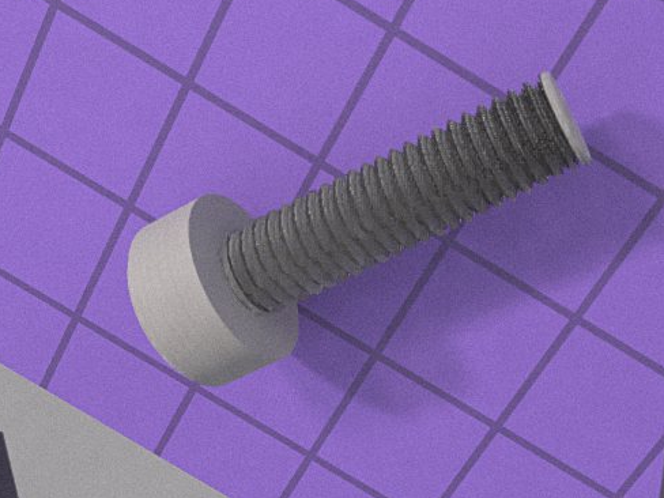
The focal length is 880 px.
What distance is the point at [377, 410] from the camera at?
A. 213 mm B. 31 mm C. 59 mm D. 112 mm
A
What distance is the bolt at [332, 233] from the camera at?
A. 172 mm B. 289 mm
A
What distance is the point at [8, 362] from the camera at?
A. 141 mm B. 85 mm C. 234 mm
C
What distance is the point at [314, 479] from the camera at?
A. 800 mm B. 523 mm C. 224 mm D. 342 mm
C
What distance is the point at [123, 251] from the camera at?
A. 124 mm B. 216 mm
B
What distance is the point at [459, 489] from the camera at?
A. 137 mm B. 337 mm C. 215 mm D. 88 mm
C
